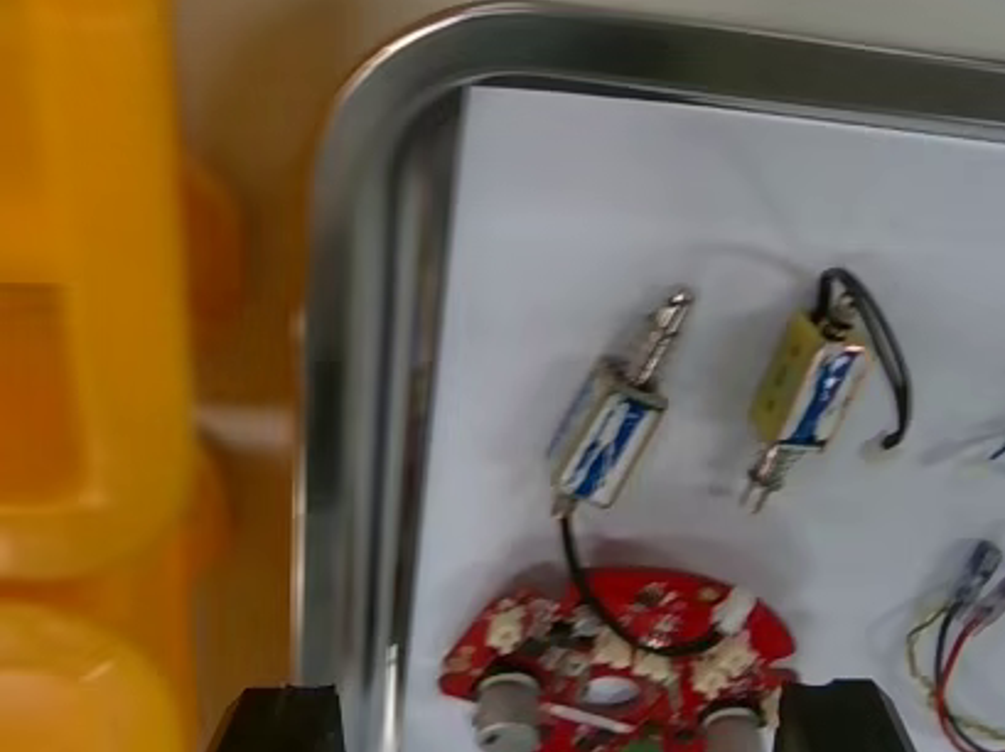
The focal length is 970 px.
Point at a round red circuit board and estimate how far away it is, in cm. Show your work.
Pixel: (590, 694)
Endpoints: (443, 668), (787, 668)
Apparent size = 787 - 443 = 344 px
Physical size ≈ 9.2 cm
Distance = focal length · physical size / apparent size = 970 · 9.2 / 344 = 25.9 cm
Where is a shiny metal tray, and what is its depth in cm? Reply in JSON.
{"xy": [387, 165], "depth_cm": 18.1}
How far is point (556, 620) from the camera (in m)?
0.239
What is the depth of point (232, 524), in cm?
23.4
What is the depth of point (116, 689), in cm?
16.8
